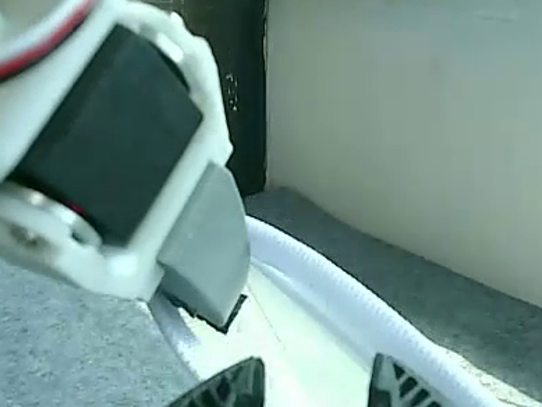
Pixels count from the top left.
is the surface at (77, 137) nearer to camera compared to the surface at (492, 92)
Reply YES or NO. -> YES
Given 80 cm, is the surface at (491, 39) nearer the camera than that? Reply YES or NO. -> YES
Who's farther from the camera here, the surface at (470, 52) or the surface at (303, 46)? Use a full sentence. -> Of the pair the surface at (470, 52) and the surface at (303, 46), the one farther out is the surface at (303, 46).
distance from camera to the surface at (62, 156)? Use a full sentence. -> From the viewpoint of this photo, the surface at (62, 156) is 11.6 cm away.
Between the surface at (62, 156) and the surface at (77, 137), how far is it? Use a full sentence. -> The direct distance between the surface at (77, 137) and the surface at (62, 156) works out to 0.5 cm.
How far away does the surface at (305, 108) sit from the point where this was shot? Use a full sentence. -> The depth of the surface at (305, 108) is 71.2 cm.
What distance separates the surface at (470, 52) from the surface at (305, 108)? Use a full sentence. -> The distance of the surface at (470, 52) from the surface at (305, 108) is about 23.0 cm.
